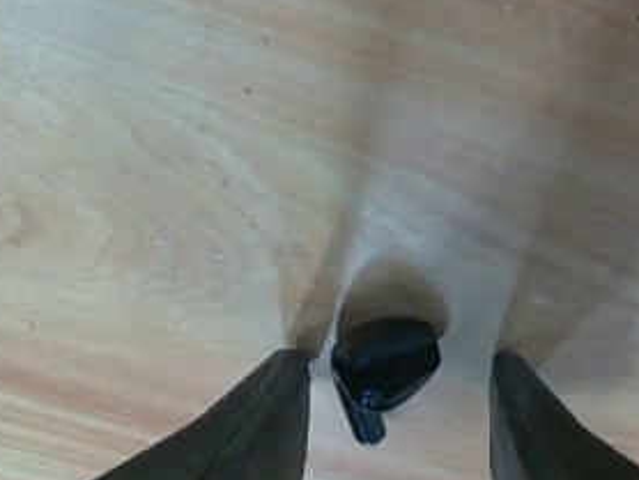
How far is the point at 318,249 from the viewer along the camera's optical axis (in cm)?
13.4

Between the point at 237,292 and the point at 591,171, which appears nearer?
the point at 591,171

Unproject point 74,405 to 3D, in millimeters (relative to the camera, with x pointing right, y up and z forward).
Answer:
(-45, -31, 175)

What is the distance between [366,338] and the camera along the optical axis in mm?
142

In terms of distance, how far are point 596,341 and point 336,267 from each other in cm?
4.3

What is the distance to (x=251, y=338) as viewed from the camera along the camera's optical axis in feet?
0.498

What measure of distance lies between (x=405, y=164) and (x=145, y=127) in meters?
0.035

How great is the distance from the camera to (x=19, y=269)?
14.9 centimetres

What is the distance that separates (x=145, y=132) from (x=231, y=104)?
0.013 meters

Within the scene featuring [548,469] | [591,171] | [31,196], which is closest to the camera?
[548,469]

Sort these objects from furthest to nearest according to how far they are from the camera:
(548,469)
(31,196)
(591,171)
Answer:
(31,196)
(591,171)
(548,469)

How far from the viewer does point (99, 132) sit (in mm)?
126

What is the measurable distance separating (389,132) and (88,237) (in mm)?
52

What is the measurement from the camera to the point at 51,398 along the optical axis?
0.570ft

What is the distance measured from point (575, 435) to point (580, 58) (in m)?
0.045

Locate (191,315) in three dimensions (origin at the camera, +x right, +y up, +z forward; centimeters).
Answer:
(-2.0, -1.2, 15.0)

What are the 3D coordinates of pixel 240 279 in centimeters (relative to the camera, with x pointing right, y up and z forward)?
(-1.2, -0.6, 14.2)

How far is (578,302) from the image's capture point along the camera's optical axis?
0.434 feet

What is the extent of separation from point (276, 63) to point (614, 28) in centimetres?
4.1

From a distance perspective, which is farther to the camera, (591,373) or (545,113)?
(591,373)

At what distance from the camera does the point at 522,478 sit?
9.5 cm

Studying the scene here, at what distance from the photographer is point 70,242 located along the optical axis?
143 mm
